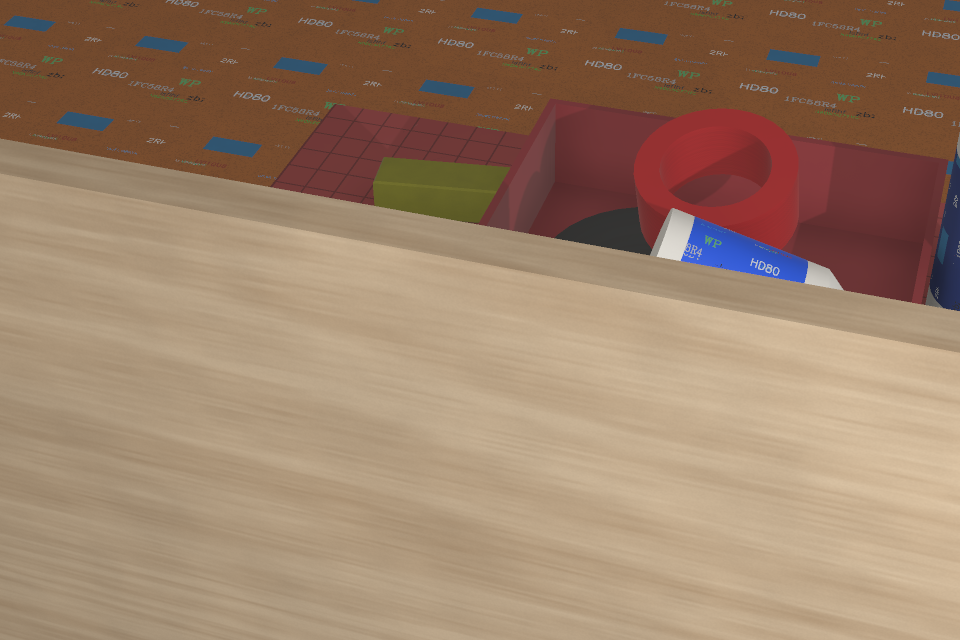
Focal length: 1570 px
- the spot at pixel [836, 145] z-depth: 115 cm
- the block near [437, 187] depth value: 120 cm
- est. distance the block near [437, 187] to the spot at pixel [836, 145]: 30 cm
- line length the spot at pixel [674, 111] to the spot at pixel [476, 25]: 54 cm
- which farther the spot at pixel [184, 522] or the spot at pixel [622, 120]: The spot at pixel [622, 120]
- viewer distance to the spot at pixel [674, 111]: 310 cm
